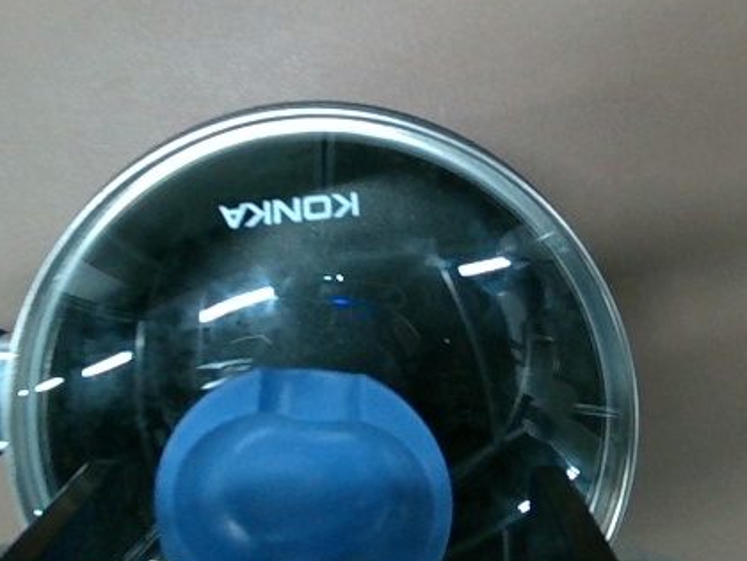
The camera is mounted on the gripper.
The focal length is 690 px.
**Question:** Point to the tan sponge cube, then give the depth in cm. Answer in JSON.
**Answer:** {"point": null, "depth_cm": null}

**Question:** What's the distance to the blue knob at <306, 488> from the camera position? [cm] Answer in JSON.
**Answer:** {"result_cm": 14}

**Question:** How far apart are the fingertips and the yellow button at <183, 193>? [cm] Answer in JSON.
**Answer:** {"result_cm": null}

